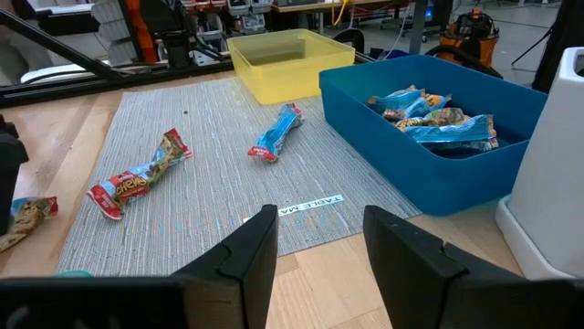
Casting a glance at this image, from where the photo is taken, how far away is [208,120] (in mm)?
468

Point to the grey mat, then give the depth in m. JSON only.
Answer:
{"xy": [210, 183], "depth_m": 0.330}

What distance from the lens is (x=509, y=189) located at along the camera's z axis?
0.274m

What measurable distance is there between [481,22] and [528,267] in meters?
2.823

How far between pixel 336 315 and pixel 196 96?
47.7cm

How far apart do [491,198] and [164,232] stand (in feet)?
0.991

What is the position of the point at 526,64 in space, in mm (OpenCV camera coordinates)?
(2350, -1029, 2953)

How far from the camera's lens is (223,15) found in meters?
2.225

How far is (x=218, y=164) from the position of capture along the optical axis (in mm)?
360

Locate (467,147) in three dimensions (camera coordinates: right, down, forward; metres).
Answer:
(0.198, -0.022, 0.336)

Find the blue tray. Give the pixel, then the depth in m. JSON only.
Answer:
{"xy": [429, 119], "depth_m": 0.366}

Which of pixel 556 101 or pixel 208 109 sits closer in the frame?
pixel 556 101

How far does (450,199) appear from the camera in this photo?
0.250 metres

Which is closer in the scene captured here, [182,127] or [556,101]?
[556,101]

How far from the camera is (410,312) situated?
0.074m

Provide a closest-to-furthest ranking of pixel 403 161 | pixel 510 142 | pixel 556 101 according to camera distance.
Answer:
pixel 556 101 < pixel 403 161 < pixel 510 142

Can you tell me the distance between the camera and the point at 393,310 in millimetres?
83

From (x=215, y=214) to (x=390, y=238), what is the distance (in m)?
0.230

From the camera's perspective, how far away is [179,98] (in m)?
0.559
